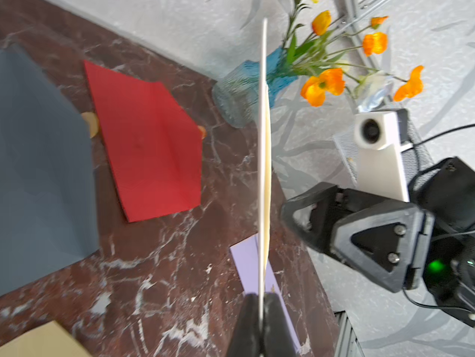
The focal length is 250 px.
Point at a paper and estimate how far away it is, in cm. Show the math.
Location: (152, 135)
Endpoints: (137, 79), (172, 213)
Apparent size = sqrt((172 - 137)^2 + (213 - 79)^2) = 138 px
Actual size: about 21.8 cm
Distance from the camera = focal length * actual size / apparent size = 250 * 21.8 / 138 = 39.5 cm
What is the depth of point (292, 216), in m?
0.221
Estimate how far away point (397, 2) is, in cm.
70.8
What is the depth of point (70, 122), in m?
0.249
